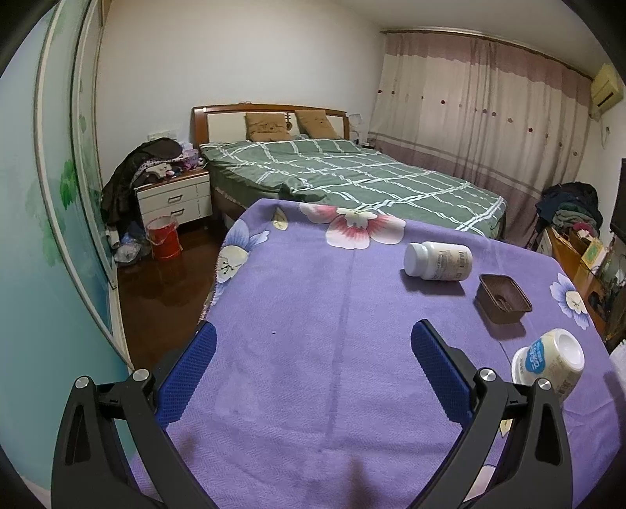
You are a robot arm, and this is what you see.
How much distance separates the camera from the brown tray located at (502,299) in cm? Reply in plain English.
24.2cm.
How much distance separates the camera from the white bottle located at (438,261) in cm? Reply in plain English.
25.4cm.
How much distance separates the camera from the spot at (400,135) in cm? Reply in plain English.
284.9cm.
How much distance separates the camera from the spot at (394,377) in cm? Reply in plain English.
16.7cm.
